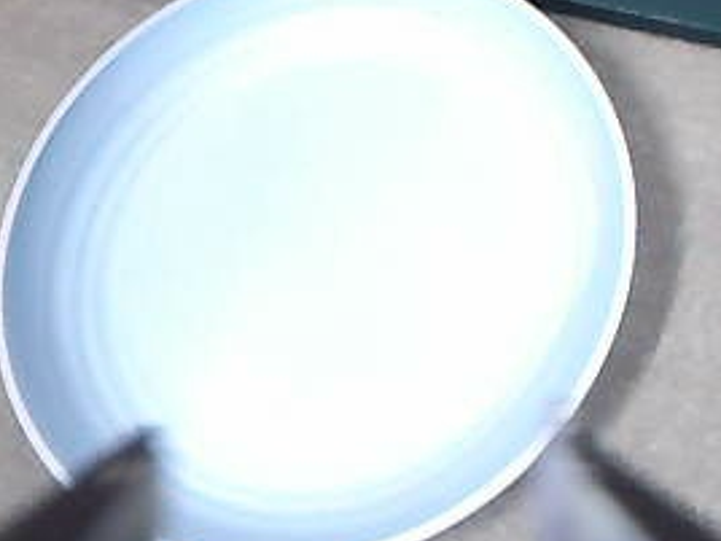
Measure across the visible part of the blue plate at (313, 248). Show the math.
Real size ≈ 19.2 cm
Edge pixels: (73, 89), (562, 427)
Size in pixels = √((562 - 73)² + (427 - 89)²) = 594 px
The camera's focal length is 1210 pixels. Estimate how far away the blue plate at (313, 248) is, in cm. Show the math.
Distance = focal length × real size / size in pixels = 1210 × 19.2 / 594 = 39.1 cm
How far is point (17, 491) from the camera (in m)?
0.379
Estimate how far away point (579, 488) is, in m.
0.114
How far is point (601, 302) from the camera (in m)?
0.346
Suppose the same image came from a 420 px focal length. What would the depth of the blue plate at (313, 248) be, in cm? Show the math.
Distance = focal length × real size / size in pixels = 420 × 19.2 / 594 = 13.6 cm
